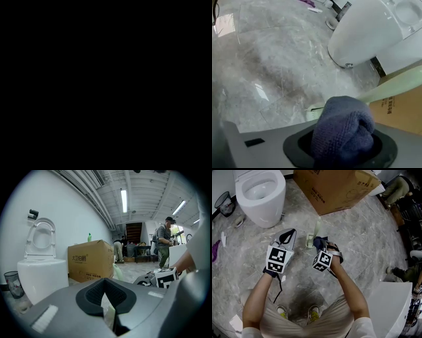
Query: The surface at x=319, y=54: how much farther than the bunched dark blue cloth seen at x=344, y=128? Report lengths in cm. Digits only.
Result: 42.6
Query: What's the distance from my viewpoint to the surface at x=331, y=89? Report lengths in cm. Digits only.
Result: 43.6
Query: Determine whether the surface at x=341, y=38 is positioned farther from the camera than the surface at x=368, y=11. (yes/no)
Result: yes
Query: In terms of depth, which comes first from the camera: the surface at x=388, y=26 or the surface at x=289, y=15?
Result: surface at x=388, y=26
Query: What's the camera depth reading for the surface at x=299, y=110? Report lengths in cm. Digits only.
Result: 33.5
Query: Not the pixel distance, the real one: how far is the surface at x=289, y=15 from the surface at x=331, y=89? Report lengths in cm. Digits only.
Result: 62.0
